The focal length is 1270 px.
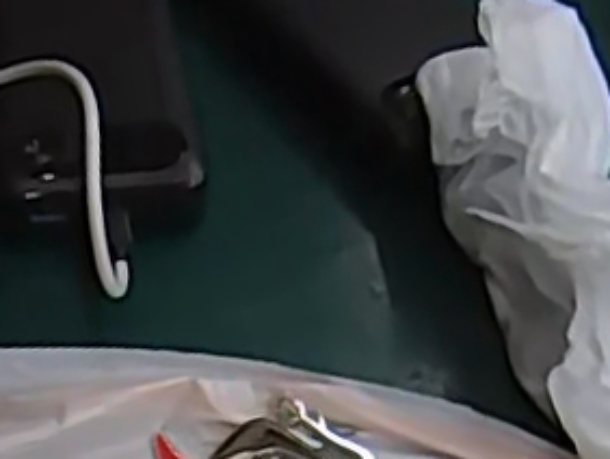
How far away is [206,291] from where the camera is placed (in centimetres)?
42.8

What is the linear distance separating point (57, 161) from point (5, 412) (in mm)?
92

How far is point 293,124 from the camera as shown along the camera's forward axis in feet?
1.522

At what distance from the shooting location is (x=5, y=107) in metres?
0.413

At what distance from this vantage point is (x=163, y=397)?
1.217 ft

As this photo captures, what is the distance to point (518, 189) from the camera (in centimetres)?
40.7

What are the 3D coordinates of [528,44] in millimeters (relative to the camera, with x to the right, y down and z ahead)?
(68, -56, 403)

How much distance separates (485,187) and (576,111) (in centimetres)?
3.9

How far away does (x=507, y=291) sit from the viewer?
412 mm

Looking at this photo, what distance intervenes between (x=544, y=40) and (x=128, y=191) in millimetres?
138

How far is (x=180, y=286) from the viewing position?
0.428 metres

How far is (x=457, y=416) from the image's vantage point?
0.382 meters

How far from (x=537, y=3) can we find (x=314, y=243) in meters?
0.107

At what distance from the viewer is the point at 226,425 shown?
0.372 meters

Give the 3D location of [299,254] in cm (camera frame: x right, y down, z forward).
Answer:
(-0.2, 0.9, 44.0)

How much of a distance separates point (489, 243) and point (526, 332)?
0.031 meters

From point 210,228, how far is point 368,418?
0.334 ft

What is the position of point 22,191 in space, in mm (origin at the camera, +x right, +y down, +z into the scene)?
(-93, -13, 410)
